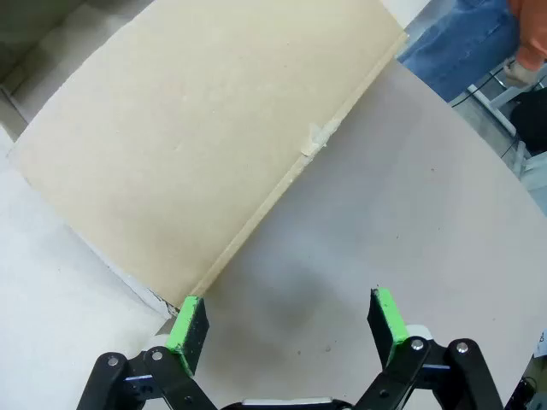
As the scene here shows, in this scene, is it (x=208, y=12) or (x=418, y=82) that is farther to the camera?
(x=418, y=82)

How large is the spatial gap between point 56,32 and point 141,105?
0.970ft

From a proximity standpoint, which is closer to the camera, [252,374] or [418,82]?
[252,374]

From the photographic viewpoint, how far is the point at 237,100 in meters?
0.145

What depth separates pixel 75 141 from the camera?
0.382 feet

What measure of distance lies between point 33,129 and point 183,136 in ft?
0.245

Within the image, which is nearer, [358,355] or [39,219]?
[39,219]

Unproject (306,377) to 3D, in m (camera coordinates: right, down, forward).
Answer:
(0.029, 0.146, 0.246)

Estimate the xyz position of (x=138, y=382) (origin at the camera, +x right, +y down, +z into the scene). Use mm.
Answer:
(-45, 56, 84)

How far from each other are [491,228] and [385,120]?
177mm

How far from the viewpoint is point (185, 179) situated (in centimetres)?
13.8

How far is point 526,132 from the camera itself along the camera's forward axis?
1.333m

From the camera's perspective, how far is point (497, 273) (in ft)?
0.941

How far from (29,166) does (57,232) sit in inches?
1.86

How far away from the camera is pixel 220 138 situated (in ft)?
0.469

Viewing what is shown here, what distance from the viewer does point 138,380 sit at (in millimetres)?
84

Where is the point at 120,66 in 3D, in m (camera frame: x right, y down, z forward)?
(-0.073, -0.069, 0.122)

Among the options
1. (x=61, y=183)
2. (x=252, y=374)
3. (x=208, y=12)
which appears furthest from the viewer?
(x=252, y=374)

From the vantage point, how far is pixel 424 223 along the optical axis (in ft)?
0.927

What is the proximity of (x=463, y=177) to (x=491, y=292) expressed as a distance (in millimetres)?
137

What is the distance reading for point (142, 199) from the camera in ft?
0.428

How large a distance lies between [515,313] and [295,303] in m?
0.288

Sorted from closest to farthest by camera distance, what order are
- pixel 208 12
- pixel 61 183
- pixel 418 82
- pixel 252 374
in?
pixel 61 183 < pixel 208 12 < pixel 252 374 < pixel 418 82
